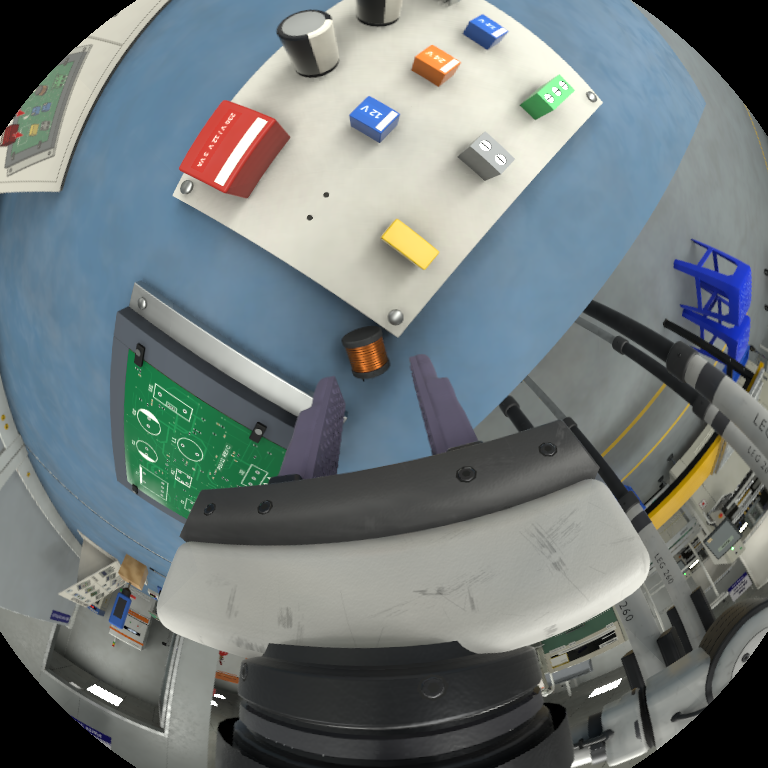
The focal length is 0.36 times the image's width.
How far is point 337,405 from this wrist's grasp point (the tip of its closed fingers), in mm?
27

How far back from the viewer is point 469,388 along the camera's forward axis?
0.193m

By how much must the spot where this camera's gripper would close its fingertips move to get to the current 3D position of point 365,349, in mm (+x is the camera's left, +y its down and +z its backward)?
(6, -18, 2)

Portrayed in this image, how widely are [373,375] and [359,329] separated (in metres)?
0.030

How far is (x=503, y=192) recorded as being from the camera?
0.384ft

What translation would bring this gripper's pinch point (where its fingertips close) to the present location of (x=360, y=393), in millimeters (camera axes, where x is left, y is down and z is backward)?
(12, 8, -38)

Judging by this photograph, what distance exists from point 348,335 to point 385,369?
30 mm

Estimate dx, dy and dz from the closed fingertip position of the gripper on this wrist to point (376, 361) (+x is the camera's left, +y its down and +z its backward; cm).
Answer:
(0.0, -1.1, -0.3)

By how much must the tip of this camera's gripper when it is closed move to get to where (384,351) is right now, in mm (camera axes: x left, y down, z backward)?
(-5, -17, -7)

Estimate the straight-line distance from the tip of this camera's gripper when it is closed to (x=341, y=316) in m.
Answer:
0.046

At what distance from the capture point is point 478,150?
0.296 ft

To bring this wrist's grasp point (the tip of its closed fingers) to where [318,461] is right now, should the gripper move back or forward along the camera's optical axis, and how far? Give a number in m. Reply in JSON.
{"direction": "back", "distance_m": 0.058}

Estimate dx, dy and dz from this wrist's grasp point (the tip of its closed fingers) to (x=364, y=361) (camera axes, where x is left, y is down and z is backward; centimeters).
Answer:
(0.6, -1.1, -0.1)

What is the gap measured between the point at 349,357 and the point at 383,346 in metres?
0.021

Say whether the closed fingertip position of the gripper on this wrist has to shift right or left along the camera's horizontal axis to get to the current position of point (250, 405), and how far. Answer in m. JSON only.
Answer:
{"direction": "left", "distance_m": 0.083}

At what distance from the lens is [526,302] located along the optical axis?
0.532ft

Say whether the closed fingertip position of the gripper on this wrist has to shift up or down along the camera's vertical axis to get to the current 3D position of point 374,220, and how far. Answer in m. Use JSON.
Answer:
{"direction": "up", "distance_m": 0.083}

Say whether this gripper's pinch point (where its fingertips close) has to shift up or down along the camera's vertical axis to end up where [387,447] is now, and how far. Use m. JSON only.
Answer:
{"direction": "down", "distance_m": 0.052}

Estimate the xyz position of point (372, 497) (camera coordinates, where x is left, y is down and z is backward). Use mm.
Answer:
(3, 25, -58)

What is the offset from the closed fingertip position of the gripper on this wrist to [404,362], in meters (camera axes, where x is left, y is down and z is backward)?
(-0.018, -0.013, -0.028)
